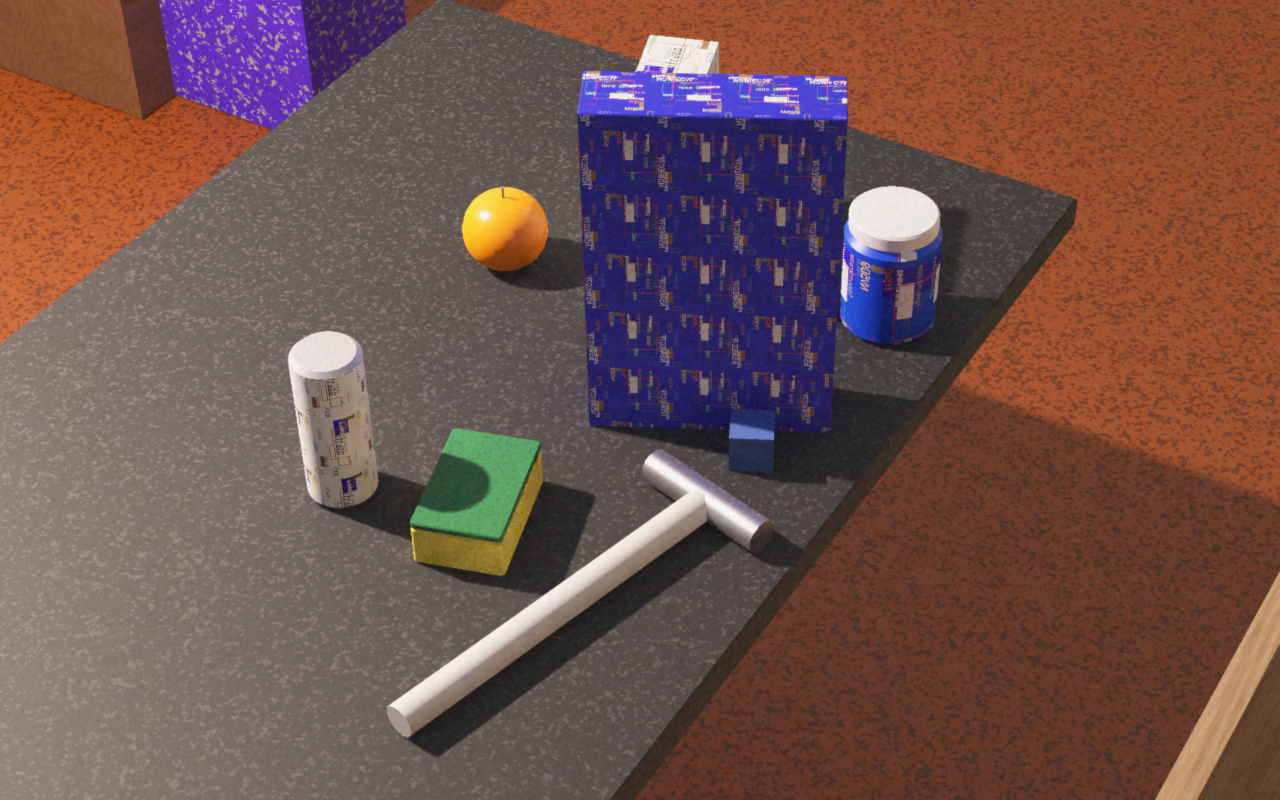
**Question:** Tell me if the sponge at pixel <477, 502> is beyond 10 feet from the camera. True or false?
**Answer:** False.

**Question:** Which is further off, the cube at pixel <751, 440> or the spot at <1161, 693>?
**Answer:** spot at <1161, 693>

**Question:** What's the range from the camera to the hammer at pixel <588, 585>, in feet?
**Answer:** 5.2

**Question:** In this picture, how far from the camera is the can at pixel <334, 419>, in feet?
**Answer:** 5.3

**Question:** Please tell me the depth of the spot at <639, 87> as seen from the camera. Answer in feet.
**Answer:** 5.2

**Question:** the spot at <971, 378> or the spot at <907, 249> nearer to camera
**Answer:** spot at <907, 249>

